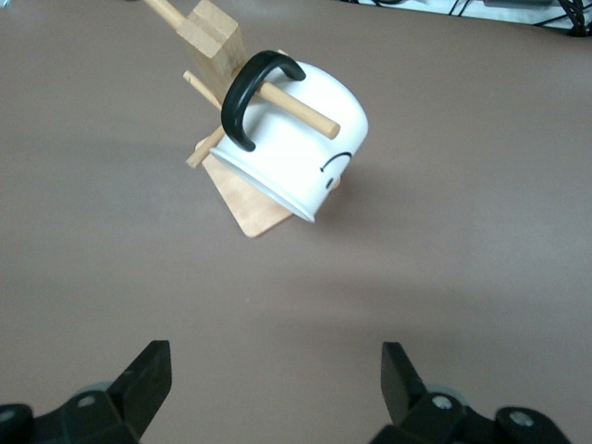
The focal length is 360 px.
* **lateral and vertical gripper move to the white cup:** right 0.01 metres; up 0.09 metres
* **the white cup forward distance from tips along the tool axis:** 0.08 metres
